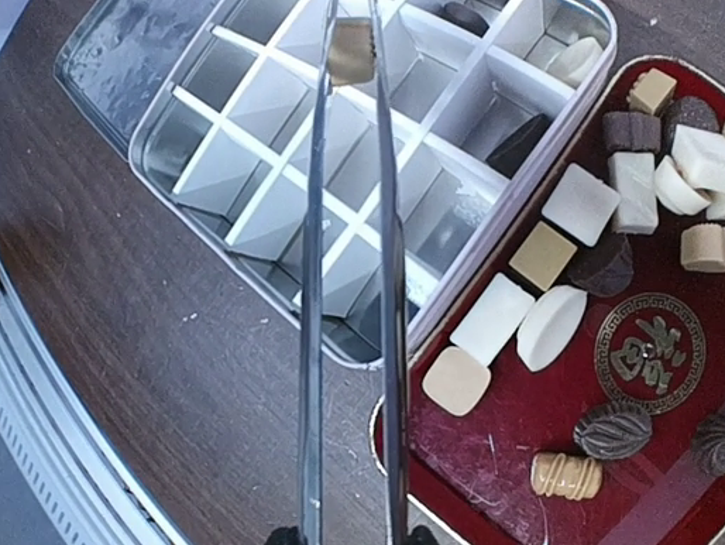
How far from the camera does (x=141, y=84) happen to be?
12.16 inches

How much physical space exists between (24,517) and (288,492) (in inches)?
12.25

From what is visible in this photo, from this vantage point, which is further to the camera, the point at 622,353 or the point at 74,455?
the point at 74,455

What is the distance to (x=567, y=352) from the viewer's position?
0.201 m

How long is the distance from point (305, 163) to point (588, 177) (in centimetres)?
12.4

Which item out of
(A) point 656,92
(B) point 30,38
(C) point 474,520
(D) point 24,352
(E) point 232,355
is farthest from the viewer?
(B) point 30,38

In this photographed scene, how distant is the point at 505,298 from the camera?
0.649 feet

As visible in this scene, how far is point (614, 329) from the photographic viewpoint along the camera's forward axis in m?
0.194

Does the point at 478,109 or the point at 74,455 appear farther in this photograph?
the point at 74,455

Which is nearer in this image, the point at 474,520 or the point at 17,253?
the point at 474,520

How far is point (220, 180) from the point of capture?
241 millimetres

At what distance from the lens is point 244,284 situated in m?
0.264

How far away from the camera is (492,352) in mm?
199

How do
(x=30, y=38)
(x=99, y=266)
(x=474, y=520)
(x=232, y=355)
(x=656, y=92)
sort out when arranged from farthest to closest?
(x=30, y=38) > (x=99, y=266) > (x=232, y=355) > (x=474, y=520) > (x=656, y=92)

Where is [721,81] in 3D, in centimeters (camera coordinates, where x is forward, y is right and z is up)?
(18.2, 18.2, 9.8)

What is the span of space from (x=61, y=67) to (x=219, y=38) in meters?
0.225

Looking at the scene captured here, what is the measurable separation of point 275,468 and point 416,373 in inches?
4.03

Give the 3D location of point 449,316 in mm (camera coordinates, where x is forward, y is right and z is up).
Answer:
(204, 38, -19)

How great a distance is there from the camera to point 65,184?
335mm

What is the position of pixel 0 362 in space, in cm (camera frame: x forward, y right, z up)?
(34.9, -33.4, -8.0)

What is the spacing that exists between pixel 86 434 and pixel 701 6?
48.8 cm

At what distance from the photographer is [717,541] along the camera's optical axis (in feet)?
0.542

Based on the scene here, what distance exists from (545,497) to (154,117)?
0.910 ft
